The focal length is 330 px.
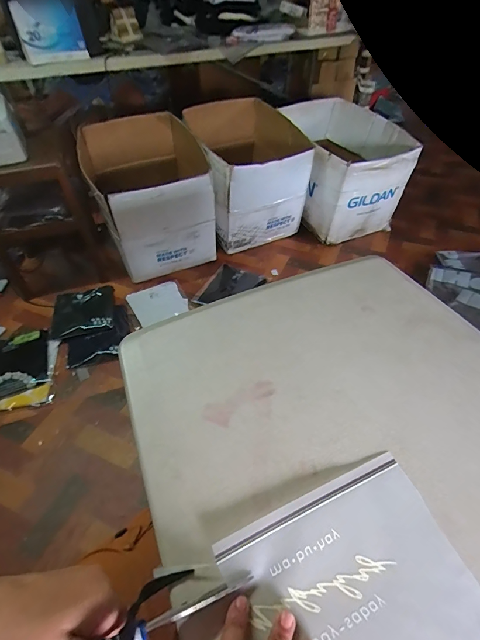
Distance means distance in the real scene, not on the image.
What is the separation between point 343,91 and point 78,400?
223.5 cm

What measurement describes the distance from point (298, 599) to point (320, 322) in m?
0.298

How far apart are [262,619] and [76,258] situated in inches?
64.90

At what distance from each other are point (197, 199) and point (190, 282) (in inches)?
14.09

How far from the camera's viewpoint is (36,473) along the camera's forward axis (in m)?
0.945

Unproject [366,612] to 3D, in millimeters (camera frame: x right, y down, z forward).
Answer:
(102, 235, 267)

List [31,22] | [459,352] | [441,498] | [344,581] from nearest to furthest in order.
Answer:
[344,581] < [441,498] < [459,352] < [31,22]

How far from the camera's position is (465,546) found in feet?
0.961

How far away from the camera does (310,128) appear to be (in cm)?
178.8

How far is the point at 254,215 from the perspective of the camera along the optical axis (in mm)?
1474

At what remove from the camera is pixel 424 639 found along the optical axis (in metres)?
0.256

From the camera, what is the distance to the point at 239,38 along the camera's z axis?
148.1cm

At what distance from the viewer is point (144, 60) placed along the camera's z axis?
1.326 meters

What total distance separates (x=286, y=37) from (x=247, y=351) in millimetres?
1715

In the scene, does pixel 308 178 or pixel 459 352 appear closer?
pixel 459 352

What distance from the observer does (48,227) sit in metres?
1.240

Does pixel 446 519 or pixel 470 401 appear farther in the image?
pixel 470 401

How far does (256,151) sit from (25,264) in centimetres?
128.1

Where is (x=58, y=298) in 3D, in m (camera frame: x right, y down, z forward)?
(-0.747, -0.086, 1.362)

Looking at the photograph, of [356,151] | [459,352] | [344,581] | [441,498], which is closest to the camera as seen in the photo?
[344,581]

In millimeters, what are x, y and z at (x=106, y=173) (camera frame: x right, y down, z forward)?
(-619, -678, 1542)

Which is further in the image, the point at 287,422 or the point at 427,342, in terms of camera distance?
the point at 427,342

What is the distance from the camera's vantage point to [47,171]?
3.557 feet
